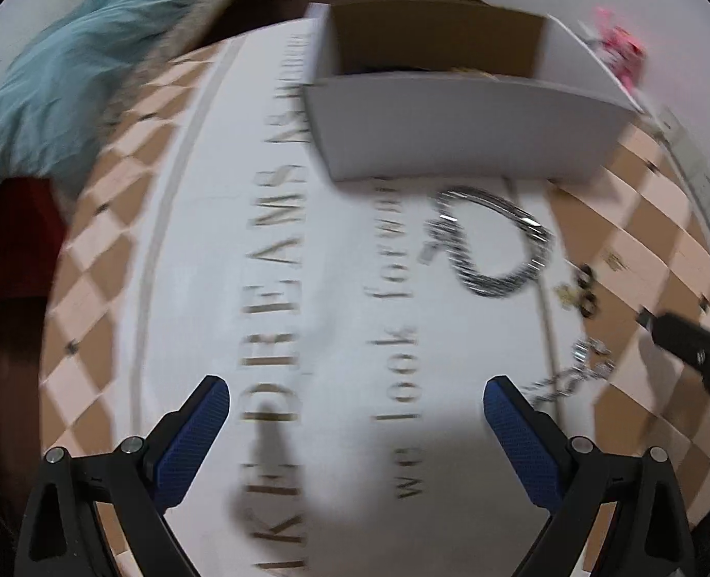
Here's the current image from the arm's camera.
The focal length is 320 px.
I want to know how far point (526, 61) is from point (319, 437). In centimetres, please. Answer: 30.2
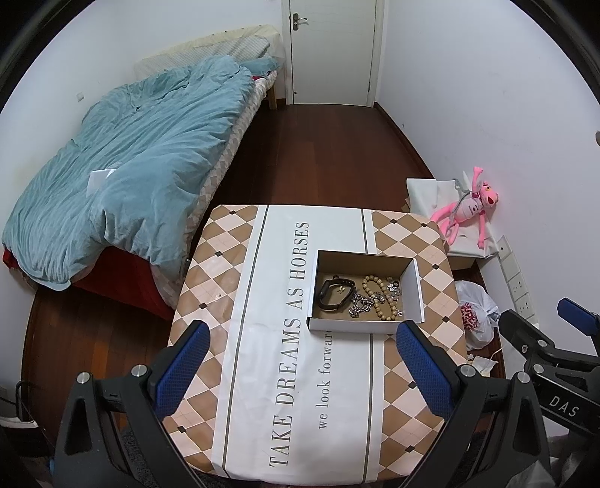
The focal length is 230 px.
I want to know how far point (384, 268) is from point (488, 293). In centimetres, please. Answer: 77.6
